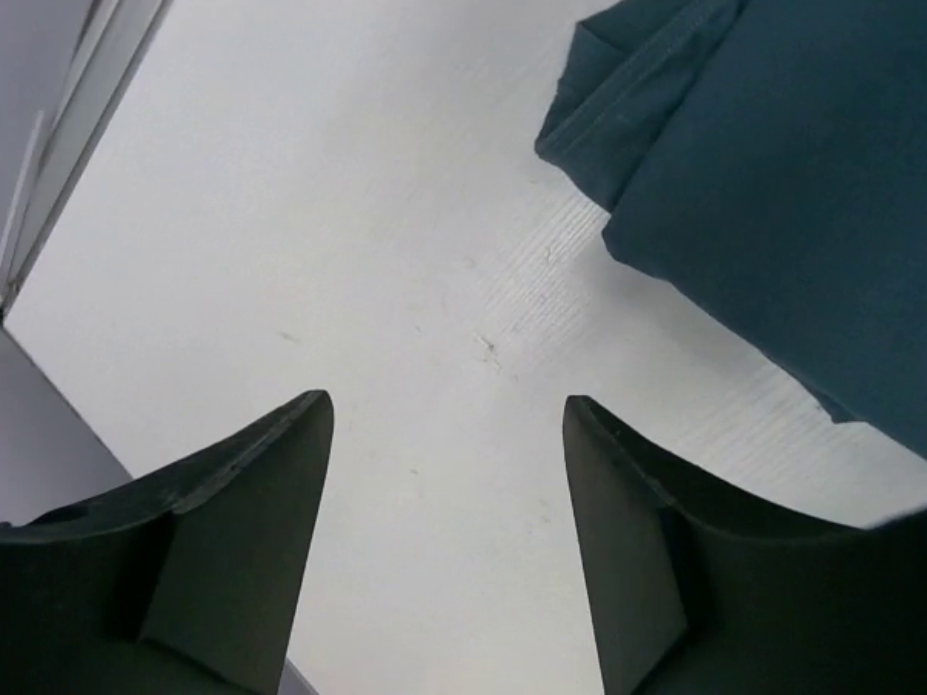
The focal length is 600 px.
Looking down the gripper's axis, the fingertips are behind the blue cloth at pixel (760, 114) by 0.160 m.
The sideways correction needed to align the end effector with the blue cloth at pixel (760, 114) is 0.133 m to the right.
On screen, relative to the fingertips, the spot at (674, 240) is higher.
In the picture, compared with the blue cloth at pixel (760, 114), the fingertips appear lower.
